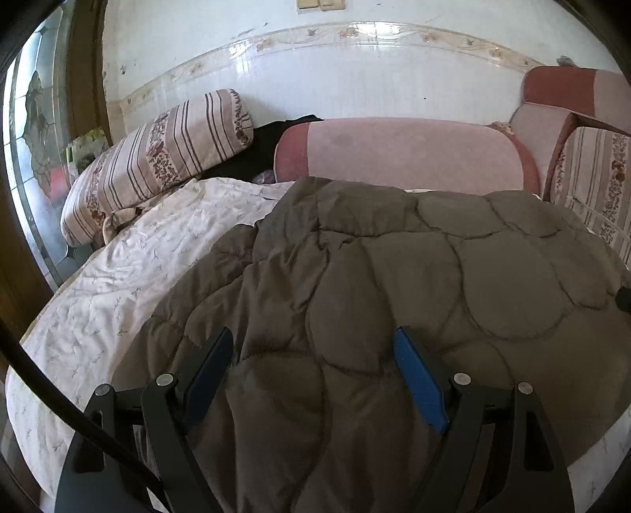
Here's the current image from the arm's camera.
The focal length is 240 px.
[INFO] point (418, 255) camera distance: 15.0 centimeters
[INFO] point (219, 176) distance from lens: 64.0 centimeters
[INFO] more distant: point (359, 324) or point (323, 143): point (323, 143)
[INFO] distance to point (328, 206) minus distance to point (272, 272): 4.4 centimeters
[INFO] point (364, 120) distance to camera: 58.2 centimeters
